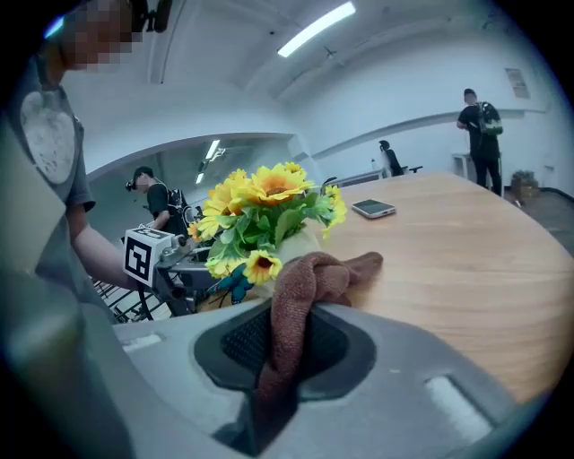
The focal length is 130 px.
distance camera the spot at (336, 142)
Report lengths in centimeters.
266.5
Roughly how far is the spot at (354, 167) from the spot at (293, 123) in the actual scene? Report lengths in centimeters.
189.0
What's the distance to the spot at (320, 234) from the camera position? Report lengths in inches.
14.1
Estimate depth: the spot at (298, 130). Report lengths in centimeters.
301.7
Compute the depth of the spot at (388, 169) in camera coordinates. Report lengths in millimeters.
2002
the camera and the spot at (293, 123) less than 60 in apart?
No.
